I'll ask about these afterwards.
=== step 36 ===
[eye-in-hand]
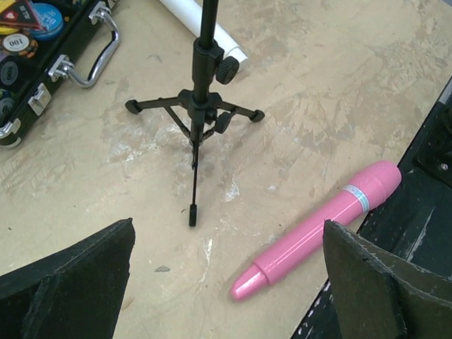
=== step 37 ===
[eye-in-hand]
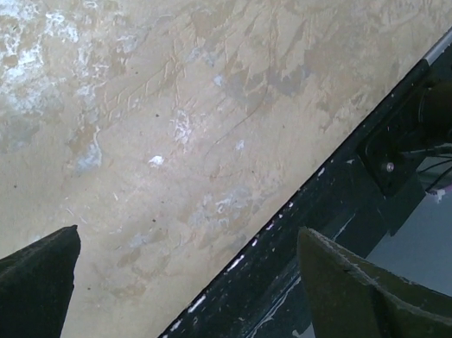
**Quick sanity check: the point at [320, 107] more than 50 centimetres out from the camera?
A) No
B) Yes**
A

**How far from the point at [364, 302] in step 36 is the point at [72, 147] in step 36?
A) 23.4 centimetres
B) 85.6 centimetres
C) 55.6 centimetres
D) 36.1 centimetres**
D

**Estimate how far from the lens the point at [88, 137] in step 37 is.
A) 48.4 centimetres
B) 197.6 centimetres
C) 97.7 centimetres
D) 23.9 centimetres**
D

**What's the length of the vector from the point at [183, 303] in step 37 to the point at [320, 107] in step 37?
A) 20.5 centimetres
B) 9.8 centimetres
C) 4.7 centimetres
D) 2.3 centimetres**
A

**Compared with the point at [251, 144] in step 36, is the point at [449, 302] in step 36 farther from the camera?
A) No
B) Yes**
A

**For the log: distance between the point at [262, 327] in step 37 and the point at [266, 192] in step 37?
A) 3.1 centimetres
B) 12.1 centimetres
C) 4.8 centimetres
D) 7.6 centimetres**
B

